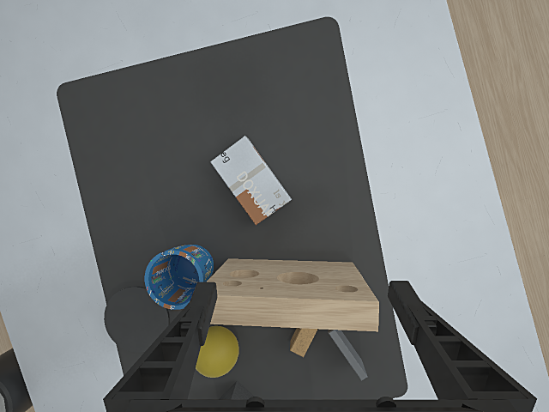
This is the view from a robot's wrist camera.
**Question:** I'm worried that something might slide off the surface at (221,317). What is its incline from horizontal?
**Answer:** 0°

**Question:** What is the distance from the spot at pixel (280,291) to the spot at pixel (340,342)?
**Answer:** 13.2 centimetres

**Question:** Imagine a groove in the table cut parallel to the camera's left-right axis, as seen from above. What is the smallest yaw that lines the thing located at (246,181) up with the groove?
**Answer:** 54°

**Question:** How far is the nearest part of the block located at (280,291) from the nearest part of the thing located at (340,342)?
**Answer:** 4.3 centimetres

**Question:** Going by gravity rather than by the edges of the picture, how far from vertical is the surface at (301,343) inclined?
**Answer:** 90°

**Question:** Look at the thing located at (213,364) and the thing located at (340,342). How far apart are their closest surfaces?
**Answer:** 10.9 centimetres

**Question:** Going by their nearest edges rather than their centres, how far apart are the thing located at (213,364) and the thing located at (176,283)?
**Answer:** 4.4 centimetres

